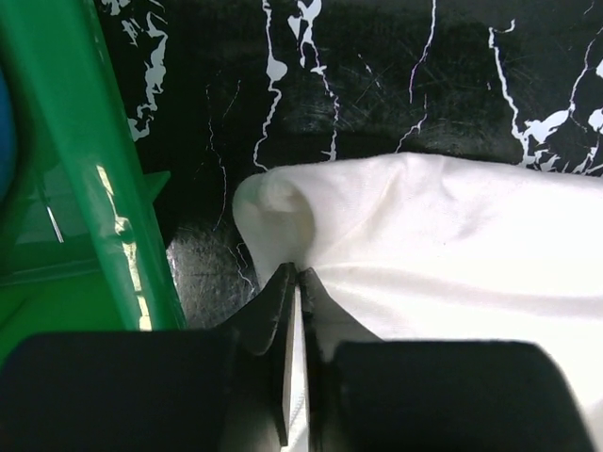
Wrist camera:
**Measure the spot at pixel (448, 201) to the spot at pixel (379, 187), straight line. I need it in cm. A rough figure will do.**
3 cm.

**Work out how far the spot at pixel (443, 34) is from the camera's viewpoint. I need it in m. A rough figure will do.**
0.13 m.

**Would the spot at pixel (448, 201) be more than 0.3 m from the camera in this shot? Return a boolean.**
False

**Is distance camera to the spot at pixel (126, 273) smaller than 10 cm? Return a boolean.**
True

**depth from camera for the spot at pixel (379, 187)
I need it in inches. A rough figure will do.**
6 in.

